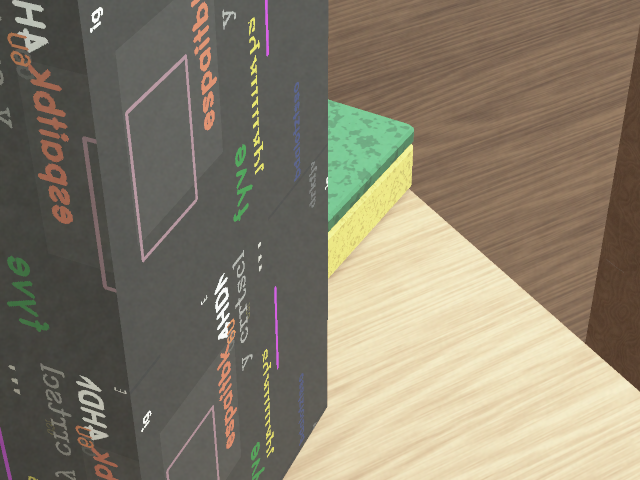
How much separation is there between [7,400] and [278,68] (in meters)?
0.087

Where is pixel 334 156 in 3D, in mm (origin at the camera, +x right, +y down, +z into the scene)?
(5, -27, 411)

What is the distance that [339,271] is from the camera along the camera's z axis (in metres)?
0.405

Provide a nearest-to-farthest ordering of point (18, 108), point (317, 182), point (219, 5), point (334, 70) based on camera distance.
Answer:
point (18, 108) < point (219, 5) < point (317, 182) < point (334, 70)

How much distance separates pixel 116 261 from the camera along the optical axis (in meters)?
0.219

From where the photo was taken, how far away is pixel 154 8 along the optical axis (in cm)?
20.9

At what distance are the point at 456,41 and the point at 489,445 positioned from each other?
1.537 metres

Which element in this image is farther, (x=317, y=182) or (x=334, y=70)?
(x=334, y=70)

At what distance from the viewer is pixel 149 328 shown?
23.8 centimetres

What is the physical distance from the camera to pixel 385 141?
41.8cm

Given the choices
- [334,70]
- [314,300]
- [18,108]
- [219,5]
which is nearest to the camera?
[18,108]

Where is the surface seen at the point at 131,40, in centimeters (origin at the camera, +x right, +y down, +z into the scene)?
(-3.0, -3.2, 20.5)

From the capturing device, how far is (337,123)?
16.79 inches

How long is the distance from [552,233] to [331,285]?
1117 mm

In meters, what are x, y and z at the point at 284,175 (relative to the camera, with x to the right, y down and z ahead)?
(-0.008, -0.014, 0.282)

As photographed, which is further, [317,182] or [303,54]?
[317,182]

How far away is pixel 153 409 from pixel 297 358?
0.256ft

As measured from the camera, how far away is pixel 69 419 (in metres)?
0.251

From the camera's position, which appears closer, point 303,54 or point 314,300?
point 303,54

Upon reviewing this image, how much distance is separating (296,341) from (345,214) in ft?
0.288

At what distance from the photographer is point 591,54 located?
1.808 meters

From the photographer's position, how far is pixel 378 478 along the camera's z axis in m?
0.338

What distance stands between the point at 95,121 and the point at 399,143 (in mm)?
226
